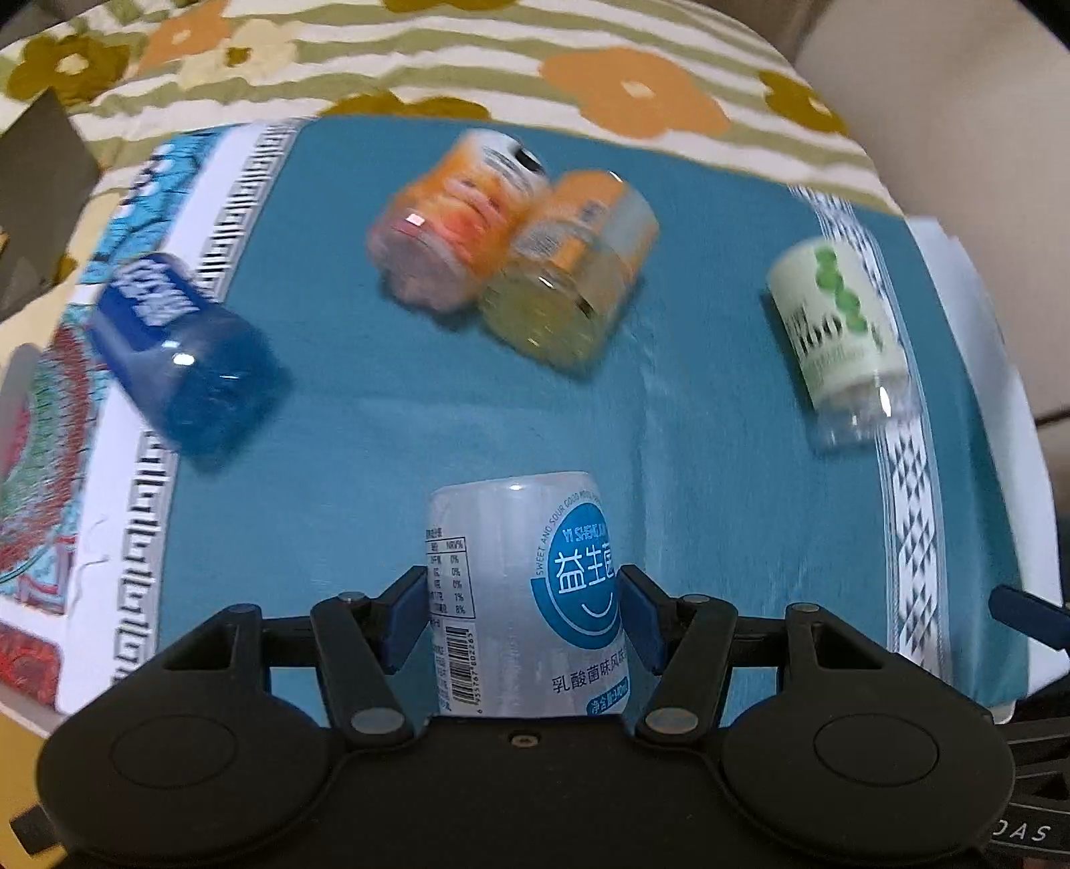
Question: For an observer opposite the camera and looking at it, does the blue translucent plastic cup located at (178,353) appear to the left of the round blue label located at (582,579)?
Answer: no

Question: If the round blue label located at (582,579) were pushed straight away from the blue translucent plastic cup located at (178,353), which way would it move from the camera's view, right or left?
Answer: right

